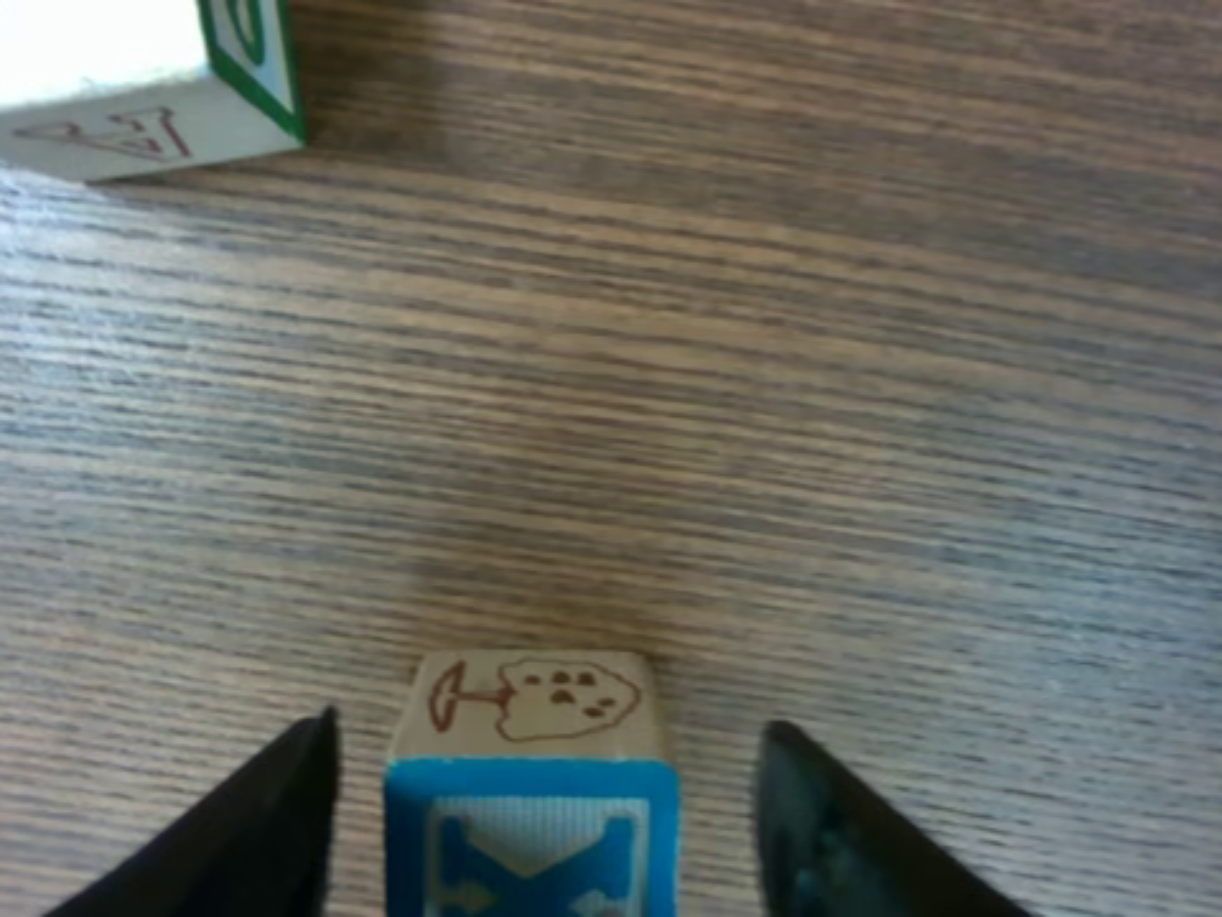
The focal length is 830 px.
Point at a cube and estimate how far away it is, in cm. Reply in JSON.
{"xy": [530, 775], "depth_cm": 8.0}
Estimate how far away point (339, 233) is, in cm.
10.6
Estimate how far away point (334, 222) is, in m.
0.105
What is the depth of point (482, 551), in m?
0.111
